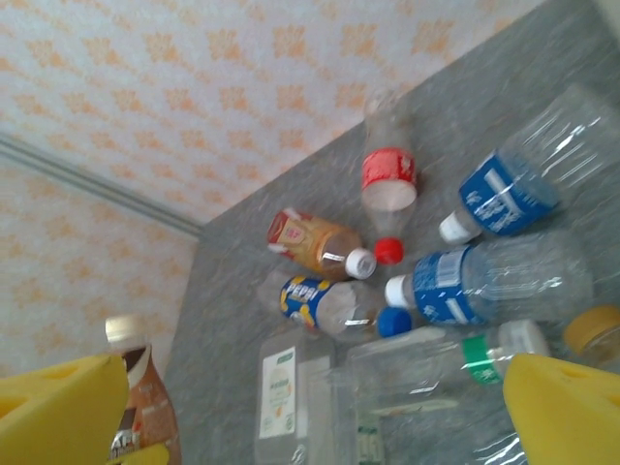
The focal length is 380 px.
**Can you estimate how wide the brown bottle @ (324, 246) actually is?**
approx. 0.06 m

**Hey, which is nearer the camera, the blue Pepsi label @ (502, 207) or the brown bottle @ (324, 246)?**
the blue Pepsi label

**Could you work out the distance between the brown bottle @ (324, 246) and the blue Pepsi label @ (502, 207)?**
approx. 0.20 m

